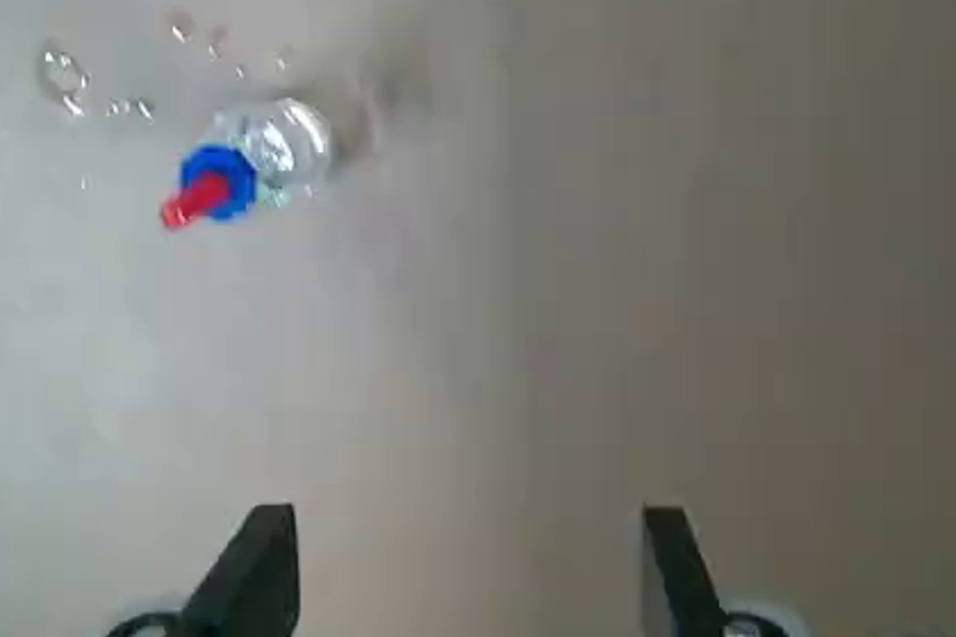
The forward offset of the bottle at (269, 151) from the gripper's fingertips along the gripper's axis is 287 millimeters.
Pointing the fingers straight at the red dropper bulb at (208, 192) calls for a shift of 134 millimeters to the left and 43 millimeters up.
For the fingertips to be even with the red dropper bulb at (208, 192), the arm must advance 249 millimeters.
